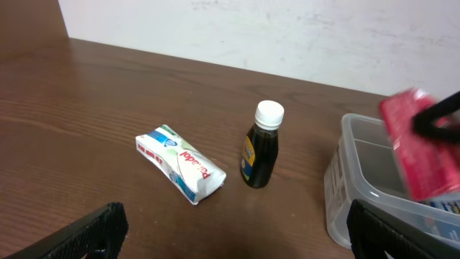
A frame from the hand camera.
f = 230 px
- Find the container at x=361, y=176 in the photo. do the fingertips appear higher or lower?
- The fingertips are lower in the photo.
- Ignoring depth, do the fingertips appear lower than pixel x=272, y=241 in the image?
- No.
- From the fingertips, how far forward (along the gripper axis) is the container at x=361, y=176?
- Approx. 9.1 cm.
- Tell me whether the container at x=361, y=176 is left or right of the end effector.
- Should be right.
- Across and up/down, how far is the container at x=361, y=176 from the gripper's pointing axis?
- Move 11.3 cm right and 5.2 cm down.
